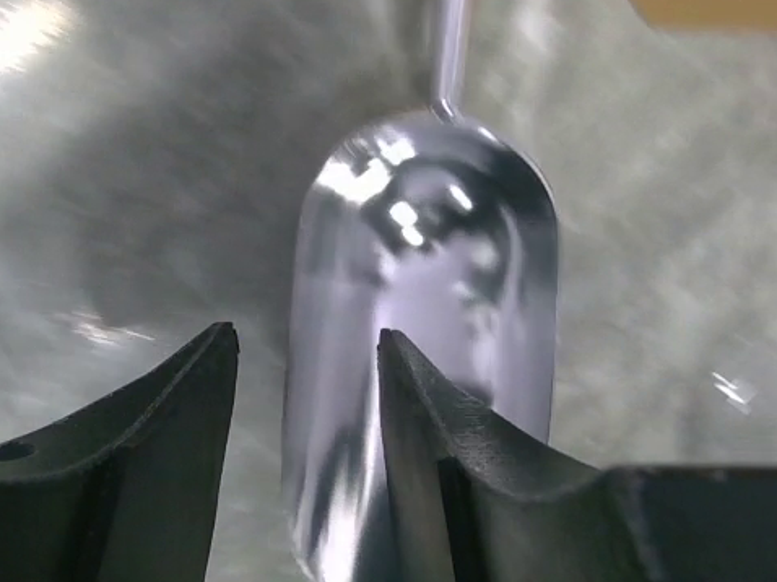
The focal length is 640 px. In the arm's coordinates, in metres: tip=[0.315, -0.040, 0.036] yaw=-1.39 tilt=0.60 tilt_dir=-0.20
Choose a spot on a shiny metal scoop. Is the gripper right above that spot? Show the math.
Shiny metal scoop: pixel (429, 230)
Going straight down, the gripper lands at: (287, 300)
Error right in the image ≈ 0.040 m
Error up in the image ≈ 0.018 m
Image right, in the arm's axes = (cos(yaw), sin(yaw)) = (cos(-1.39), sin(-1.39)) = (0.180, -0.984)
Image up, in the arm's axes = (-sin(yaw), cos(yaw)) = (0.984, 0.180)
Move = error right · image right + error up · image up = 0.040 · (0.180, -0.984) + 0.018 · (0.984, 0.180) = (0.025, -0.036) m
New position = tip + move = (0.315, -0.040) + (0.025, -0.036) = (0.340, -0.076) m
Distance to move = √(0.025² + (-0.036)²) = 0.044 m
Lined up (within 0.02 m)? 0.044 ≥ 0.02, so no
